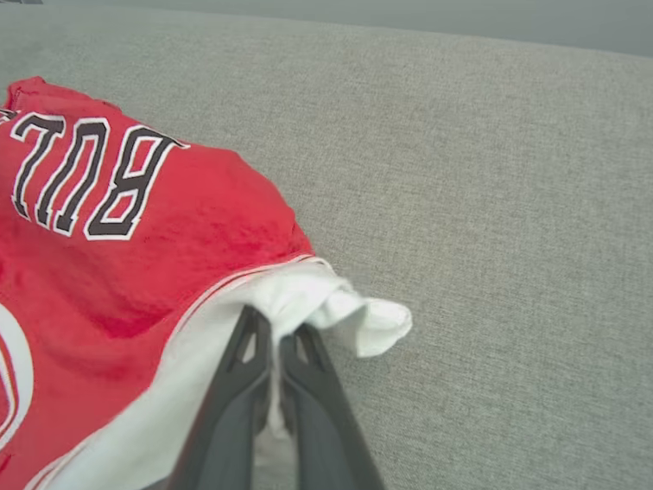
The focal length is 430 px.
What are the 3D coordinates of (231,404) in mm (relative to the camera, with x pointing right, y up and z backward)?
(-16, -27, -70)

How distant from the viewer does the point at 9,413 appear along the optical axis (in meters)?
0.180

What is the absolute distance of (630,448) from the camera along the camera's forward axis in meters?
0.190

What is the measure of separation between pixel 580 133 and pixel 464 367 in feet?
0.574

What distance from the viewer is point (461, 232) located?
245 mm

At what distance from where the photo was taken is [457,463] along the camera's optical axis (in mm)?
186

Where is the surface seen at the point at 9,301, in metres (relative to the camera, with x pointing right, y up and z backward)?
(-0.169, -0.030, -0.202)

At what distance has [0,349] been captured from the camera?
0.191 m

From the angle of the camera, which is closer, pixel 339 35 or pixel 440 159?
pixel 440 159

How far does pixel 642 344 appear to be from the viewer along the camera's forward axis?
8.43 inches

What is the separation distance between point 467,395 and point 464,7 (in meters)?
0.475

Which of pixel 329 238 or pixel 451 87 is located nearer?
pixel 329 238

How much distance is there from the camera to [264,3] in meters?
0.591

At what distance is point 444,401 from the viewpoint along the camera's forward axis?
0.198 m

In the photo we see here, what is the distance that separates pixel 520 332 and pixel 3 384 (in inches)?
10.04

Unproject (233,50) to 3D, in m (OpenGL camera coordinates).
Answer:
(-0.076, 0.160, -0.350)

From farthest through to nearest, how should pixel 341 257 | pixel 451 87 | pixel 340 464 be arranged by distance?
pixel 451 87
pixel 341 257
pixel 340 464

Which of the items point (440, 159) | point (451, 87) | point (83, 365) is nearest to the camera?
point (83, 365)

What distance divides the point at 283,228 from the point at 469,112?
167mm

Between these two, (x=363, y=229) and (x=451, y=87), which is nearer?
(x=363, y=229)

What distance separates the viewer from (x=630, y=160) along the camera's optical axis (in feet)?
0.904

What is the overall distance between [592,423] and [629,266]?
86 mm

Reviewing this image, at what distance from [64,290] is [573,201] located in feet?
0.913
